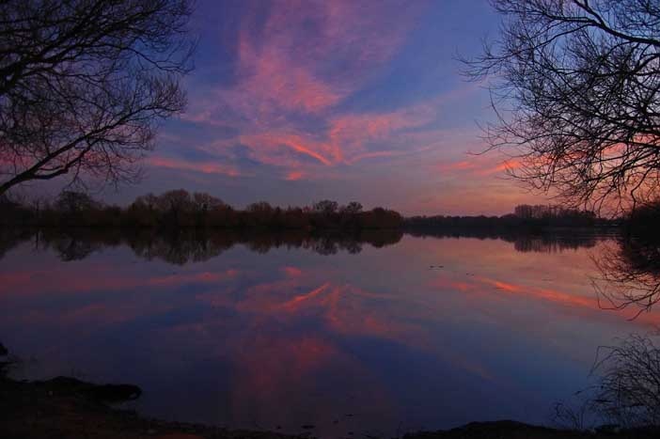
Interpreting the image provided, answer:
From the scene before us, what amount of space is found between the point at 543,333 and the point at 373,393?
587cm

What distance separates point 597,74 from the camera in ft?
14.7

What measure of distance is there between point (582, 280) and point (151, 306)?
18178mm

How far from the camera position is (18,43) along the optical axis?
4285mm

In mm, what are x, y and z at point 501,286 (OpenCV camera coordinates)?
(7251, 2821, 17312)

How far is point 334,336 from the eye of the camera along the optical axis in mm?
9391

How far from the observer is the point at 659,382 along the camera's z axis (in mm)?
5863

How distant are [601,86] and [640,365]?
5.23 m

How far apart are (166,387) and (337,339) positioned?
3.86m

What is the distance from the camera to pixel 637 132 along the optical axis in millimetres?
4520

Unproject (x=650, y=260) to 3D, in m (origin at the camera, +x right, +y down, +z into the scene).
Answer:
(5.80, 0.75, 7.43)

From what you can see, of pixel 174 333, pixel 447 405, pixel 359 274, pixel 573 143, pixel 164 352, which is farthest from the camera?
pixel 359 274

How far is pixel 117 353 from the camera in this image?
797 cm

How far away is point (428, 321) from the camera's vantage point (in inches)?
430

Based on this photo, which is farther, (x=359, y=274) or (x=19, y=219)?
(x=19, y=219)

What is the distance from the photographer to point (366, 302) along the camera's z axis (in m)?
13.4

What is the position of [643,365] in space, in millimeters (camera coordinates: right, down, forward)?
(5283, 2455, 6902)

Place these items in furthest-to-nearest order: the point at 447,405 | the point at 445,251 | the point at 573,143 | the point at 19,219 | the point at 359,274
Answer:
the point at 445,251
the point at 19,219
the point at 359,274
the point at 447,405
the point at 573,143

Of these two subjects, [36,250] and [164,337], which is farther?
[36,250]

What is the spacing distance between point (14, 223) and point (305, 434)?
35.5m

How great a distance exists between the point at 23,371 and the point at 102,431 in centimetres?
397

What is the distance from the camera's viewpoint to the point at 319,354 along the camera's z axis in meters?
8.09

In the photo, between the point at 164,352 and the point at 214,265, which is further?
the point at 214,265
